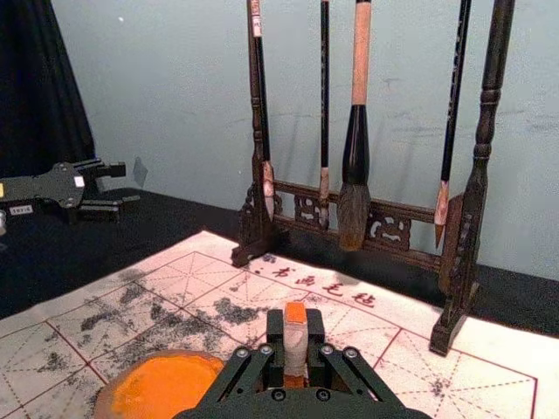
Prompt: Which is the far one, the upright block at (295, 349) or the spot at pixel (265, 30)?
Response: the spot at pixel (265, 30)

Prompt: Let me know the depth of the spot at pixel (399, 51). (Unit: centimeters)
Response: 40.5 cm

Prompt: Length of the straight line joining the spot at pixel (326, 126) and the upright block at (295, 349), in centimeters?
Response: 25.0 cm

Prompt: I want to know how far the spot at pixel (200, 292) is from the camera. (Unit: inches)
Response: 15.4 in

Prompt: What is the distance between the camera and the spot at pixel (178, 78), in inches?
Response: 25.4 in

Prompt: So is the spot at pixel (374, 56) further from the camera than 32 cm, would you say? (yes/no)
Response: yes

